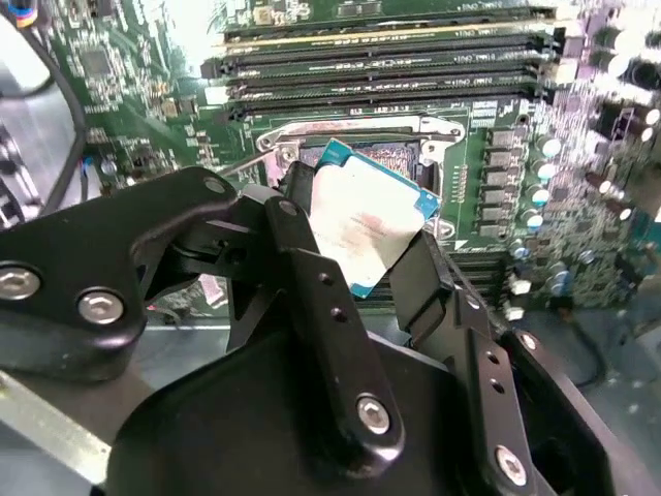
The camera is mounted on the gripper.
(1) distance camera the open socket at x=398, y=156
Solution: I'd estimate 8.1 in.
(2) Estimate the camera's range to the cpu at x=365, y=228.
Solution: Its depth is about 6.0 in.
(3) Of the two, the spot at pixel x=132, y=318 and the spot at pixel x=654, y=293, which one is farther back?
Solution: My answer is the spot at pixel x=654, y=293.
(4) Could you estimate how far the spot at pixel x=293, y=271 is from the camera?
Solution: It's roughly 3.5 in from the lens.
